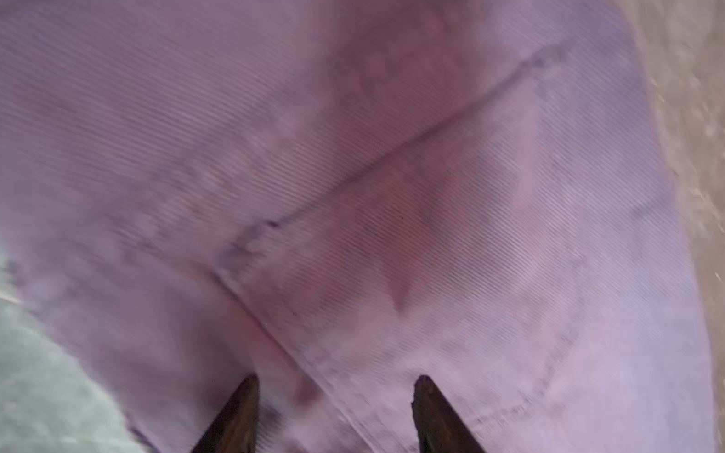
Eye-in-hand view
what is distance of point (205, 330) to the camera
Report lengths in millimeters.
approximately 102 millimetres
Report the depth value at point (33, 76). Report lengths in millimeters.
approximately 72 millimetres
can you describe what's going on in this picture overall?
a piece of pinkish-purple ribbed fabric with a stitched-on patch pocket fills most of the view. two dark gripper tips poke in from the bottom edge, and bits of a greyish-green surface and a brownish one show at the sides. the image is a bit blurry.
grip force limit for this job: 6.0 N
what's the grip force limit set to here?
6.0 N
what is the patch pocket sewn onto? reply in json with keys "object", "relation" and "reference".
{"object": "patch pocket", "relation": "on", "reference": "pinkish-purple garment"}
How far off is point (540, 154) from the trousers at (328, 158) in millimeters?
approximately 97 millimetres
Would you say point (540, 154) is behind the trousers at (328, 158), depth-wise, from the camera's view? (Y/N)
Y
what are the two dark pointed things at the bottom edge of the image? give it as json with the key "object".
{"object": "gripper fingertips"}
